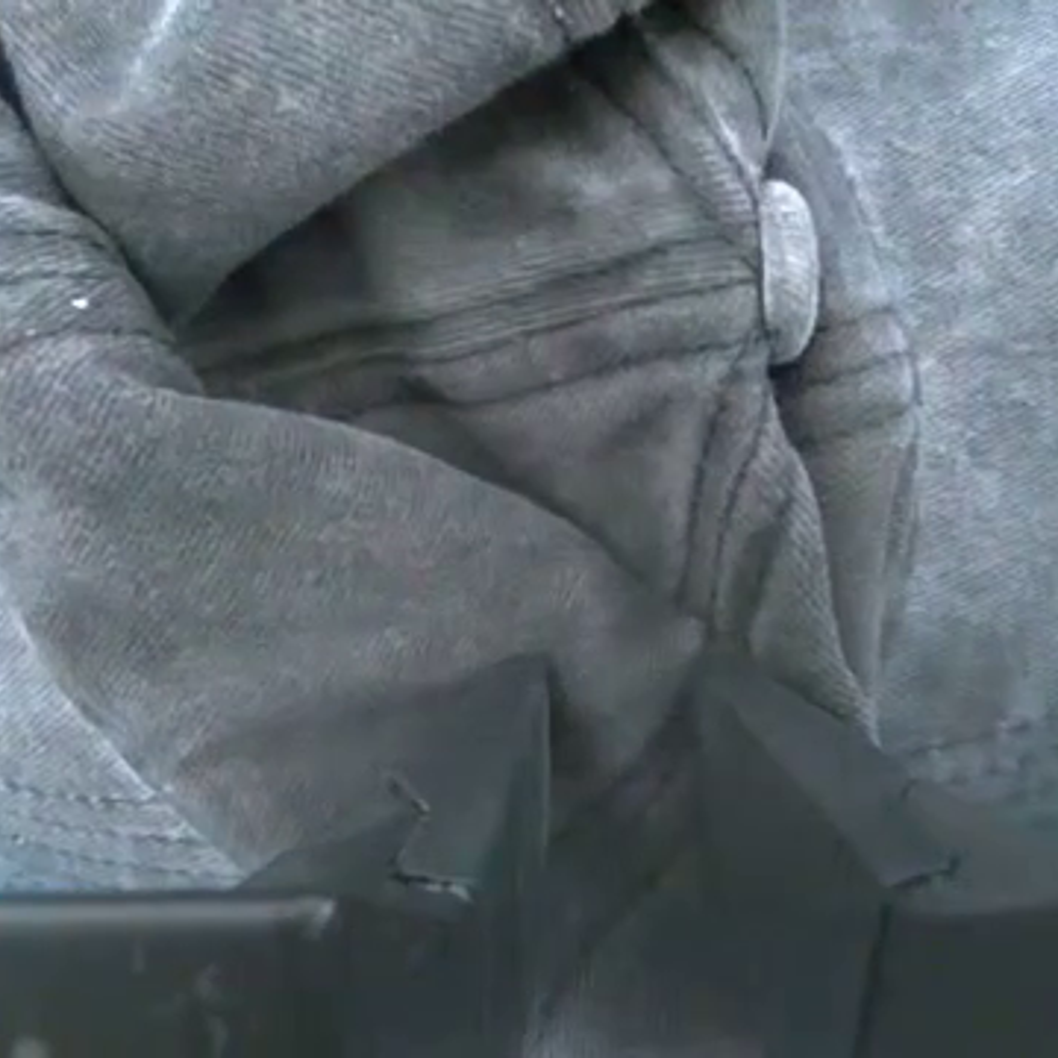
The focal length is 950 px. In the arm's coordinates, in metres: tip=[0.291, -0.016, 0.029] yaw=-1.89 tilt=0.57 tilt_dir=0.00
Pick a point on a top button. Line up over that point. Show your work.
Top button: pixel (789, 248)
Spot straight below the gripper: (633, 699)
Offset right in the picture ≈ 0.019 m
Offset up in the picture ≈ 0.048 m
Picture right, in the arm's axes = (cos(yaw), sin(yaw)) = (cos(-1.89), sin(-1.89)) = (-0.314, -0.949)
Picture up, in the arm's axes = (-sin(yaw), cos(yaw)) = (0.949, -0.314)
Move = offset right × picture right + offset up × picture up = 0.019 × (-0.314, -0.949) + 0.048 × (0.949, -0.314) = (0.040, -0.033) m
Goal = tip + move = (0.291, -0.016) + (0.040, -0.033) = (0.331, -0.049) m
Length of the move = √(0.040² + (-0.033)²) = 0.052 m
Already lined up (within 0.02 m)? 0.052 ≥ 0.02, so no
